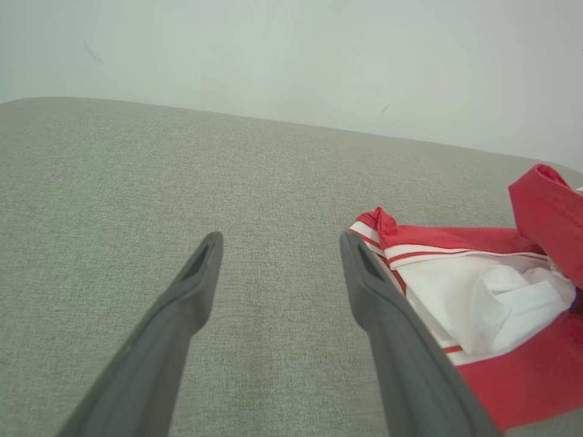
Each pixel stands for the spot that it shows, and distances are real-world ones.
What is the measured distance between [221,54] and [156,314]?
1.848 ft

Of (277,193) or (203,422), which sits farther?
(277,193)

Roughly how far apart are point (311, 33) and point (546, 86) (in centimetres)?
54.3

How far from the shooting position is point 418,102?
63.2cm

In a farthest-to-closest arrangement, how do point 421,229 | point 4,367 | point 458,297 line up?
point 421,229 > point 458,297 > point 4,367

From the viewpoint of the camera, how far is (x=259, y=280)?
8.43 inches

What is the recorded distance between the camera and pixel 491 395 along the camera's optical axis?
188 millimetres

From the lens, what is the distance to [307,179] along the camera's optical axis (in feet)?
1.025

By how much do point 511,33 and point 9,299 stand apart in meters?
0.827

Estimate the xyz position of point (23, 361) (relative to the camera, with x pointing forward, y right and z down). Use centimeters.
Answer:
(15.3, -14.8, 8.0)

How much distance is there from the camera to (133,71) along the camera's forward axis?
0.520 metres

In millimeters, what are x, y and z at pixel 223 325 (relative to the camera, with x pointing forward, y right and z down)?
(188, -44, 68)

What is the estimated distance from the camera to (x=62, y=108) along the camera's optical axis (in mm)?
356

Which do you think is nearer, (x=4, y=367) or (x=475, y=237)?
(x=4, y=367)

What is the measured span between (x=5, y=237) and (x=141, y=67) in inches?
17.22

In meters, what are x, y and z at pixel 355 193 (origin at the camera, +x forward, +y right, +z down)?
(0.311, 0.066, -0.026)

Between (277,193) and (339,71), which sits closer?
(277,193)

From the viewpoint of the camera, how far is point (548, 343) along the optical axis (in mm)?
215

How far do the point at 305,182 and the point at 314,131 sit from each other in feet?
0.510

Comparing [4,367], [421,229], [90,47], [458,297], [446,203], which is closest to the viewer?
[4,367]

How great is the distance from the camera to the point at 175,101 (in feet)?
1.850

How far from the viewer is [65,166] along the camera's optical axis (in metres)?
0.263

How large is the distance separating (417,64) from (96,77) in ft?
2.020
